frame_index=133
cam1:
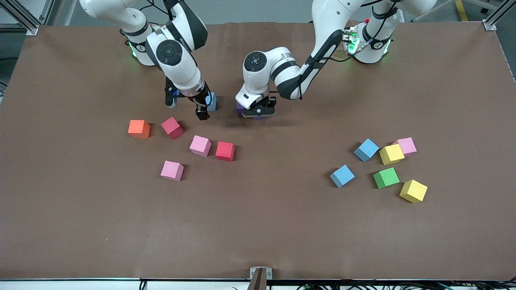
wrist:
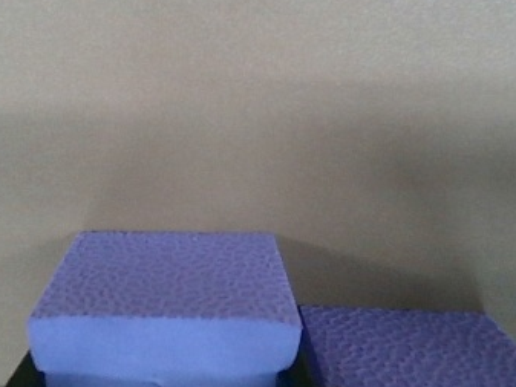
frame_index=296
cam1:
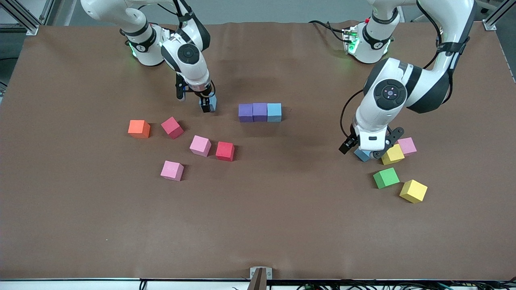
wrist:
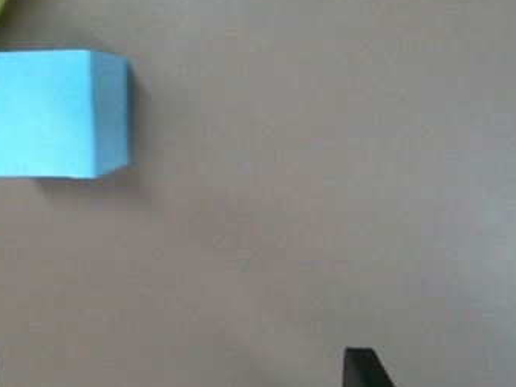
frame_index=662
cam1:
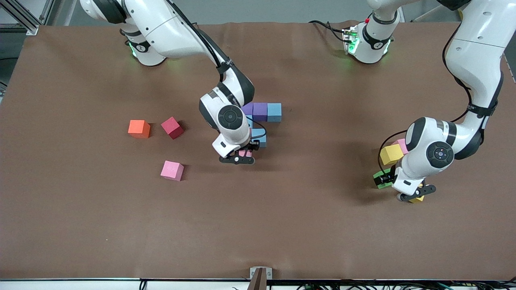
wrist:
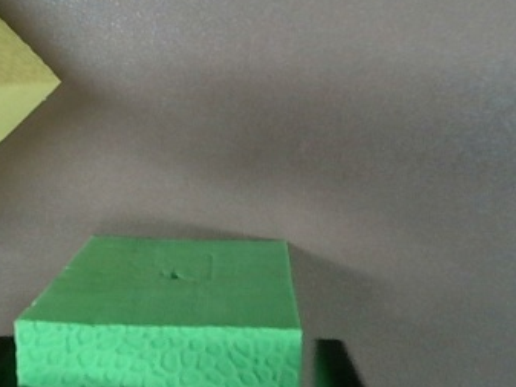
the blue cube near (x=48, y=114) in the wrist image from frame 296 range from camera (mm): 264
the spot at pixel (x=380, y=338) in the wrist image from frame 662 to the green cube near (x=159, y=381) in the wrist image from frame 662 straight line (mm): 86
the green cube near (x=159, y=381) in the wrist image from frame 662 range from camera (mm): 125
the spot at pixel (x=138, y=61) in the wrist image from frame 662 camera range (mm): 168
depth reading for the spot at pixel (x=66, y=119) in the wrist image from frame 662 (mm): 172
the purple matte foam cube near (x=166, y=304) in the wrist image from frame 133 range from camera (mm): 135
